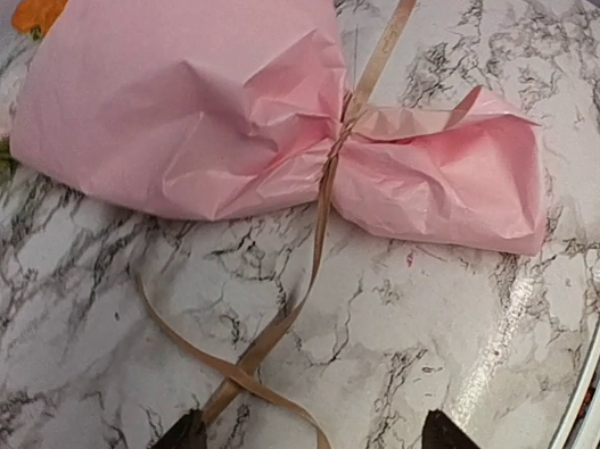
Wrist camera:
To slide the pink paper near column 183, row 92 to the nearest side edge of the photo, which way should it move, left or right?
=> left
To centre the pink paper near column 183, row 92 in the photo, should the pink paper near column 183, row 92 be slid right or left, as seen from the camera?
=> right
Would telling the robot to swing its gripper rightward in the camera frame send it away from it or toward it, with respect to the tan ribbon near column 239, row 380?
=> away from it
